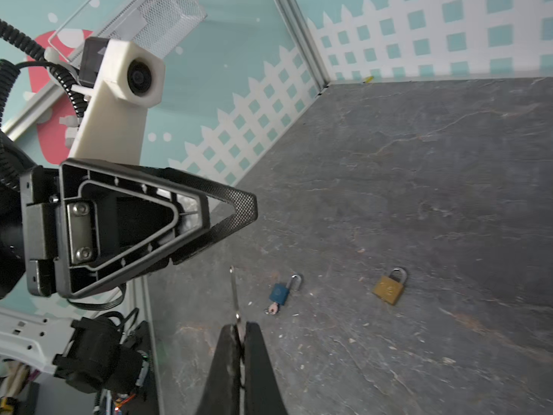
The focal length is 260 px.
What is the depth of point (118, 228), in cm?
15.0
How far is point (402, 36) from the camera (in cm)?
51.0
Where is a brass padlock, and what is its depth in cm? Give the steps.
Pixel: (390, 287)
Edges: (382, 299), (402, 268)
Size in pixels = √((402 − 382)² + (299 − 268)²) = 37 px
Physical size ≈ 4.6 cm
Distance from the camera = focal length × physical size / size in pixels = 260 × 4.6 / 37 = 32.3 cm
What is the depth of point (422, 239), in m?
0.32
